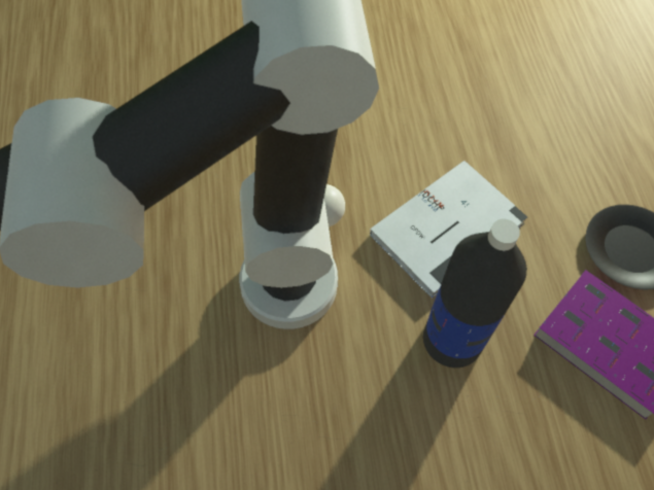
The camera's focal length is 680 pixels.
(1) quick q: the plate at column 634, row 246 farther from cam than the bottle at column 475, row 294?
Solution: yes
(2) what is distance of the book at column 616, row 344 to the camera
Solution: 96.6 cm
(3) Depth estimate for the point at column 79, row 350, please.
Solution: 97.7 cm
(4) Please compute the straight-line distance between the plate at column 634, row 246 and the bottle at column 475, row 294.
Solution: 43.8 cm
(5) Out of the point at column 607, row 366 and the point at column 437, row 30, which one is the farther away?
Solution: the point at column 437, row 30
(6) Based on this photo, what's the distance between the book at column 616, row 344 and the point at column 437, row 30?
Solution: 67.4 cm
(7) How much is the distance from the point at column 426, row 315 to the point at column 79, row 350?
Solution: 50.5 cm
